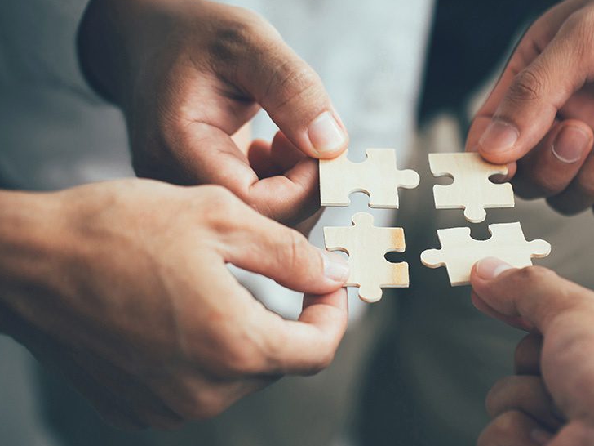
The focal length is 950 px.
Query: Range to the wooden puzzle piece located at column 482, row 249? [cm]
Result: Approximately 36.1 cm.
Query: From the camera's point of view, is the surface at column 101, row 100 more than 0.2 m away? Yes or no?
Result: yes
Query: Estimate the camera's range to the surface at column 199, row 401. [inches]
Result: The camera is 13.1 in from the surface at column 199, row 401.
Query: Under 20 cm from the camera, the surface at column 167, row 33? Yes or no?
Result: no
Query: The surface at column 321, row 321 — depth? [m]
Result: Somewhere near 0.338 m.
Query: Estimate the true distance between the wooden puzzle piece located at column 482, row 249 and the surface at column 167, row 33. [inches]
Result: My estimate is 6.3 in.
